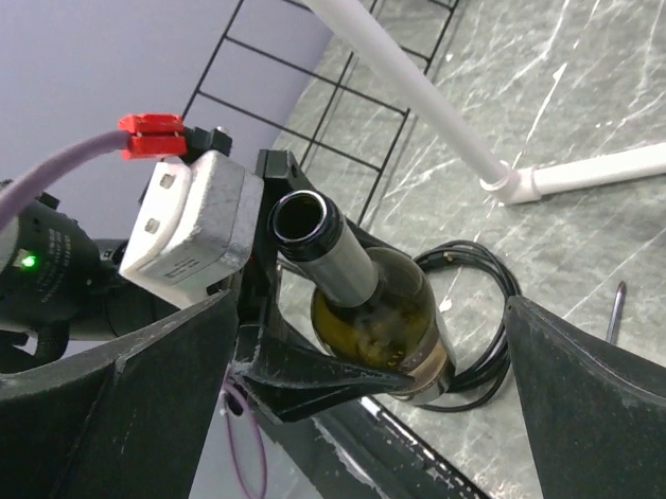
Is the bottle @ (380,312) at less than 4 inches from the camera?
no
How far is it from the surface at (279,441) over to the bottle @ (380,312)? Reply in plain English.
A straight line from the surface at (279,441) to the bottle @ (380,312) would be 16.0 inches long.
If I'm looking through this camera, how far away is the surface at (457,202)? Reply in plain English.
The estimated depth of the surface at (457,202) from the camera is 20.6 inches.
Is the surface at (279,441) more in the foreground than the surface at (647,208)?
no
